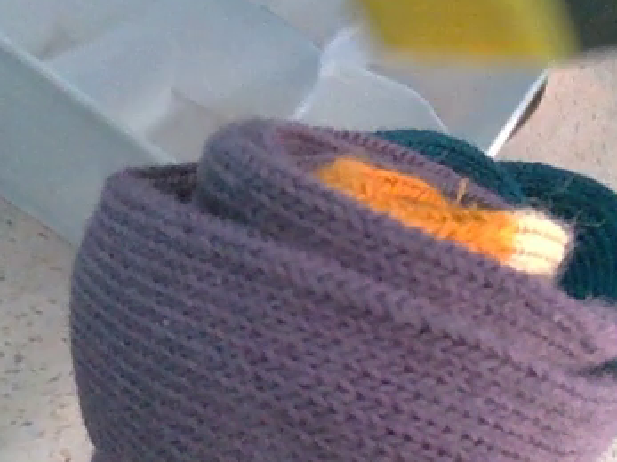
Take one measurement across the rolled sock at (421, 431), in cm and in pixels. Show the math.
True size ≈ 5.1 cm
Opposite edges: (82, 409), (609, 444)
Size in the image = √((609 - 82)² + (444 - 409)²) = 528 px
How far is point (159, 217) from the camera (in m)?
0.062
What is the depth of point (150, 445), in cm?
6.3
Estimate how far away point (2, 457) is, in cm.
25.2
